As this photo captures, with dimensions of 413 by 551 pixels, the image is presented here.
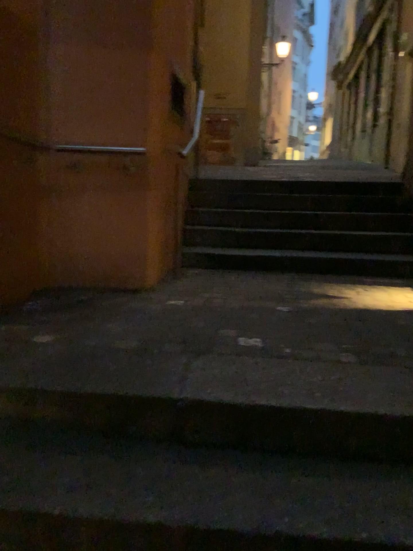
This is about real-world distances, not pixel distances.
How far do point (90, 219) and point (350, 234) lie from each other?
2.32 meters

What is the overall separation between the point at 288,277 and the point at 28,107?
2.02 meters

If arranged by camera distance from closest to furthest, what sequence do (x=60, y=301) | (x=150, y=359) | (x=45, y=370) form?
(x=45, y=370)
(x=150, y=359)
(x=60, y=301)

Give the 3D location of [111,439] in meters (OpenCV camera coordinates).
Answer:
(-0.30, 0.54, 1.45)

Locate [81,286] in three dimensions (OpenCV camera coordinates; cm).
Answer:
(-76, 10, 281)

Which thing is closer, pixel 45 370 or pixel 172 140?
pixel 45 370

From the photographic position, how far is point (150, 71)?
2.76 metres

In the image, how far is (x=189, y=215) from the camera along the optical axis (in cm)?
419

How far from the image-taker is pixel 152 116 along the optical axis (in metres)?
2.78

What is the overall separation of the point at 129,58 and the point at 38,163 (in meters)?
0.80

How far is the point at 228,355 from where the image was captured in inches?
70.8

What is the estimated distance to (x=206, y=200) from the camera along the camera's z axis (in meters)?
4.58

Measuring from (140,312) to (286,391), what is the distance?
1048 millimetres

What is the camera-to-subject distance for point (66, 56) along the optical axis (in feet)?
8.54

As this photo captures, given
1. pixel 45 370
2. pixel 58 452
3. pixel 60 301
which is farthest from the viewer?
pixel 60 301

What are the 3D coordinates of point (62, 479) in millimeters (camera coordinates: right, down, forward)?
(-394, 579, 1261)

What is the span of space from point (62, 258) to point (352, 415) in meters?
1.97

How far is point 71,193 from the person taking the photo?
2713 mm

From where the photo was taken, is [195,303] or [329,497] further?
[195,303]

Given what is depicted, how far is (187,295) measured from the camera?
273 cm

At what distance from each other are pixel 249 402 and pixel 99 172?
1.79m

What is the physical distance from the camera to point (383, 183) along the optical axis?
4.87m

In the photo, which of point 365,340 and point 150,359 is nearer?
point 150,359
